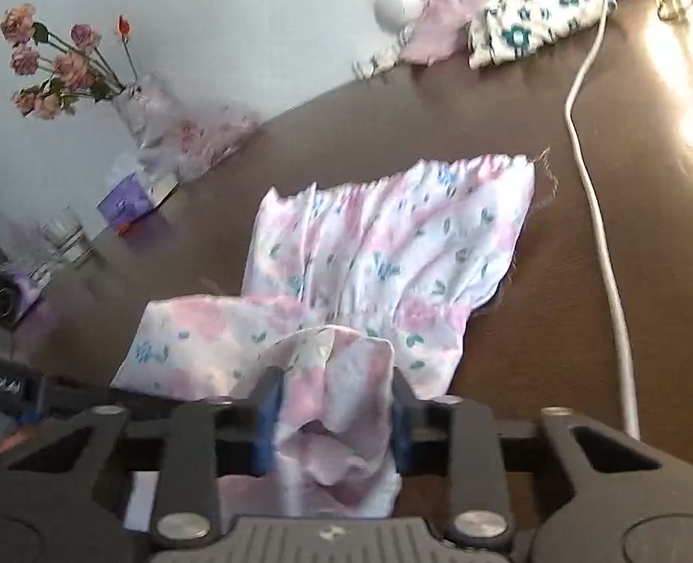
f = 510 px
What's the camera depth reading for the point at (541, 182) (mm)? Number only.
281
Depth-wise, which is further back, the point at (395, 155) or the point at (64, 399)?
point at (395, 155)
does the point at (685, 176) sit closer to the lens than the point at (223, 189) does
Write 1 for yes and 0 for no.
1
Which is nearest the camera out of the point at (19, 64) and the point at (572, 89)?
point at (572, 89)
